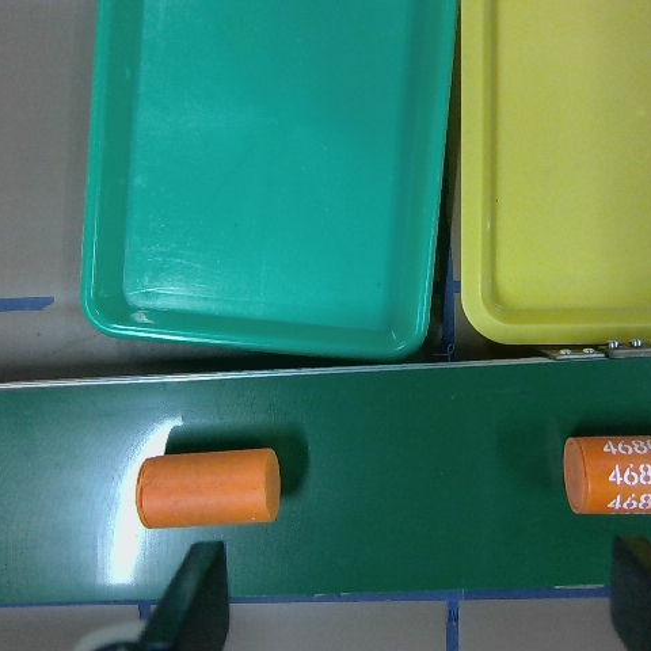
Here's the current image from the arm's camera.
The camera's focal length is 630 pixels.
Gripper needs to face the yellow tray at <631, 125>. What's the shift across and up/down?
To center the yellow tray at <631, 125> on the tool axis, the gripper moves 7.0 in right and 6.6 in up.
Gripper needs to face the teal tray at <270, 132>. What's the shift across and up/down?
To center the teal tray at <270, 132> on the tool axis, the gripper moves 3.3 in left and 6.5 in up.
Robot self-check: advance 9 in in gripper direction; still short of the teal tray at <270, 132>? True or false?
True.
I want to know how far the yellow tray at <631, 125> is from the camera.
Measured from the camera, the yellow tray at <631, 125> is 17.9 in away.
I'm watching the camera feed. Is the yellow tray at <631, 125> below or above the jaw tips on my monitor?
In the camera image, the yellow tray at <631, 125> is above the jaw tips.
